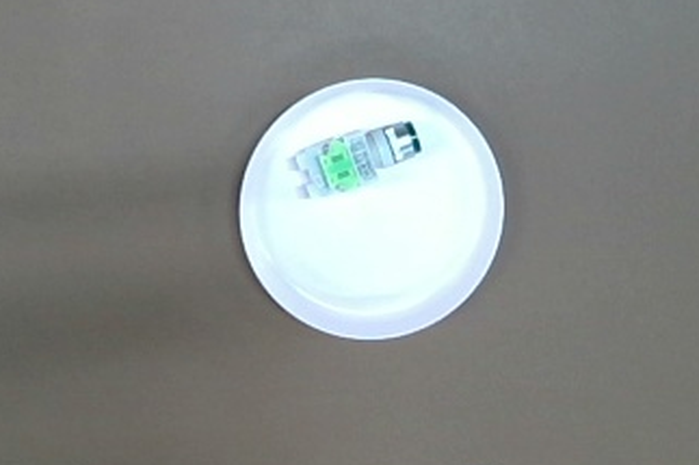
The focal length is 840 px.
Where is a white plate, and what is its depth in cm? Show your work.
Position in the image: (371, 262)
Edges: (241, 208), (503, 208)
Apparent size = 503 - 241 = 262 px
Actual size: about 18.4 cm
Depth = focal length * actual size / apparent size = 840 * 18.4 / 262 = 59.0 cm
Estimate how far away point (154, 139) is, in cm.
59.6
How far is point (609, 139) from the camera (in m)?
0.595
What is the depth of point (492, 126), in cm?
59.4
